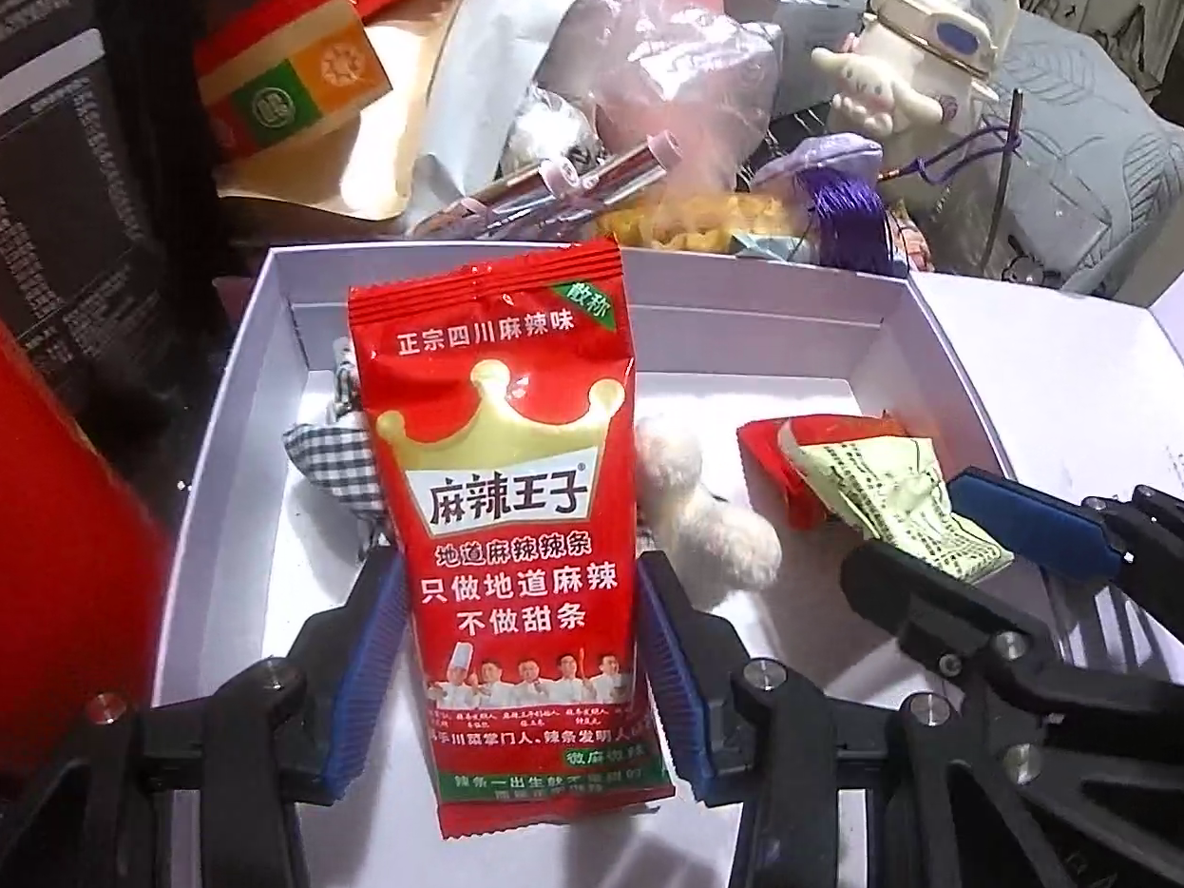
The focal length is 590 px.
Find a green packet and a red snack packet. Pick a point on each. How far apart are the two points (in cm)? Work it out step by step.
Green packet: at (887, 491), depth ≈ 12.4 cm
Red snack packet: at (515, 529), depth ≈ 11.3 cm
Difference in the image plane ≈ 9.4 cm
Depth difference = 12.4 - 11.3 = 1.1 cm
Distance = √(difference in the image plane² + depth difference²) = √(9.4² + 1.1²) = 9.5 cm
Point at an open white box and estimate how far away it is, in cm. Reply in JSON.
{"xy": [229, 434], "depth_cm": 13.1}
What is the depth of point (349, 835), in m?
0.117
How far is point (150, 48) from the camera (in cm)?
10.8
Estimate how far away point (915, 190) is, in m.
0.229
